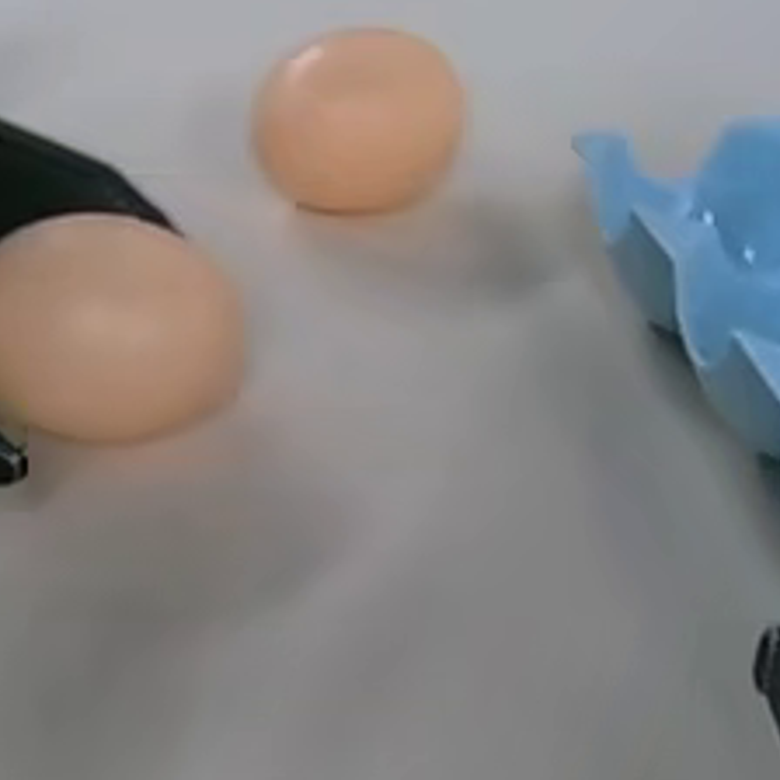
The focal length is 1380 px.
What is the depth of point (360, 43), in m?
0.32
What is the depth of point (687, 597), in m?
0.24
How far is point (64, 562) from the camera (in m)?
0.24
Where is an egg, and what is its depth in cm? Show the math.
Position in the image: (99, 315)
Edge pixels: (104, 217), (104, 440)
Size in the image = 440 - 217 = 223 px
Actual size: about 4.0 cm
Distance from the camera = focal length * actual size / size in the image = 1380 * 4.0 / 223 = 24.8 cm
